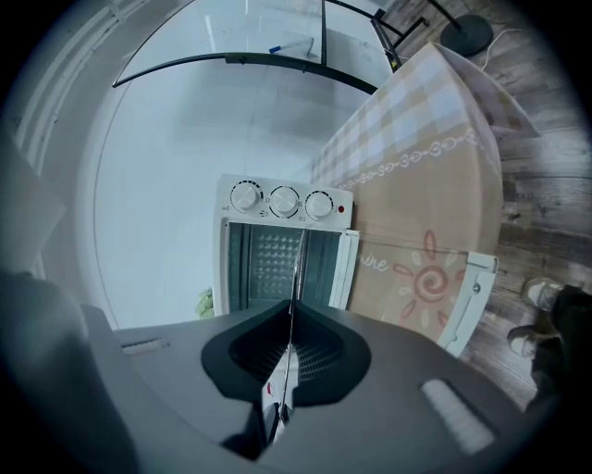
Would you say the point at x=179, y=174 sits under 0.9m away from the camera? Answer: yes
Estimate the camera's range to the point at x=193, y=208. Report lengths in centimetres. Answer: I'd say 54.5cm.
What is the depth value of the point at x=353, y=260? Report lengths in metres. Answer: Close to 0.234m.
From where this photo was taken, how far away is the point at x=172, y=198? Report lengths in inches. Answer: Around 20.4in.
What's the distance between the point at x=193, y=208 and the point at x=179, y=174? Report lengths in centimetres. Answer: I get 18.0cm.
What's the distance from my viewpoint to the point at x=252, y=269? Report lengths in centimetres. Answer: I'd estimate 47.2cm.
